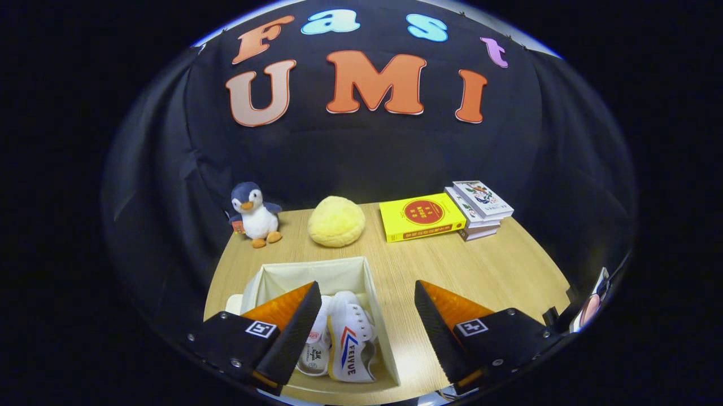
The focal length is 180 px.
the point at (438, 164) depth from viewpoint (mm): 731
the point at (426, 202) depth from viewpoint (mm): 637
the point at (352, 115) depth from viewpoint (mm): 588
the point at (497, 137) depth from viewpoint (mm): 667
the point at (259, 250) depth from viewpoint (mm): 515
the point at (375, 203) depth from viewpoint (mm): 742
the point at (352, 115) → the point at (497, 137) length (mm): 690
